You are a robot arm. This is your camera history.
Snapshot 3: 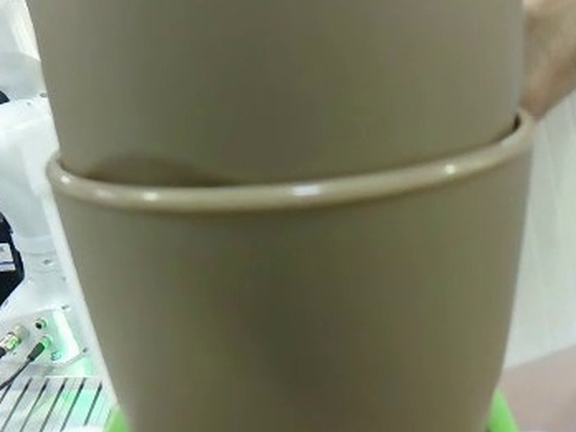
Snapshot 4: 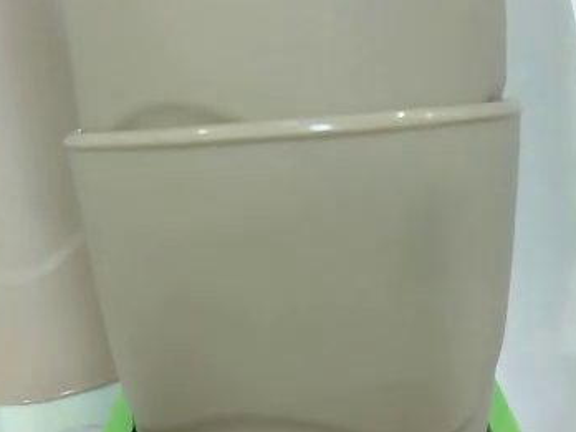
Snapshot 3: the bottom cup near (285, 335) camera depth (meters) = 0.066
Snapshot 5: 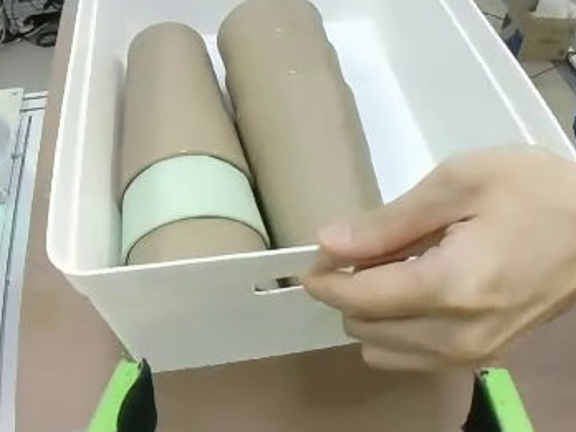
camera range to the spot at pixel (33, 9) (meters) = 2.227
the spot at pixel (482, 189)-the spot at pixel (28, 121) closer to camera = spot at pixel (482, 189)
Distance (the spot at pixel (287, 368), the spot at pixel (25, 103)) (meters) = 0.691
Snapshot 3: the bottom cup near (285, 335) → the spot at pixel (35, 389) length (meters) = 0.854
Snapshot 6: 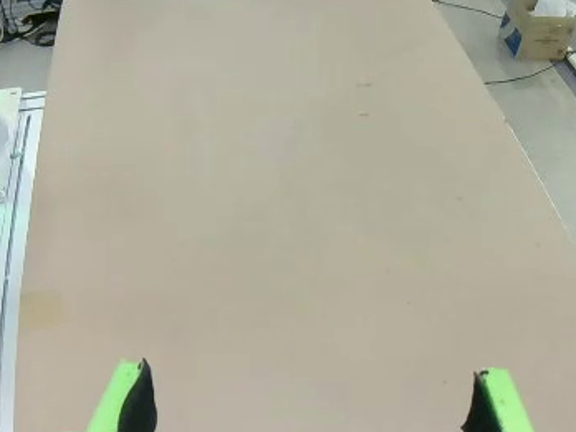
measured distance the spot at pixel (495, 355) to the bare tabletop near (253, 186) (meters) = 0.314
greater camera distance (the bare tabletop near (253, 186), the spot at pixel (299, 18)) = spot at pixel (299, 18)
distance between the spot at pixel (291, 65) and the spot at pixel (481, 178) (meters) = 0.297
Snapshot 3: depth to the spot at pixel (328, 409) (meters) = 0.072
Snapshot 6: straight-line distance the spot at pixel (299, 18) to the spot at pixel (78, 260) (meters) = 0.500
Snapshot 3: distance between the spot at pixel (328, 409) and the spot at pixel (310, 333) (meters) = 0.013
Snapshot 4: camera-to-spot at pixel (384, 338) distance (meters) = 0.070
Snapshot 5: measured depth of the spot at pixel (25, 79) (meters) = 2.049
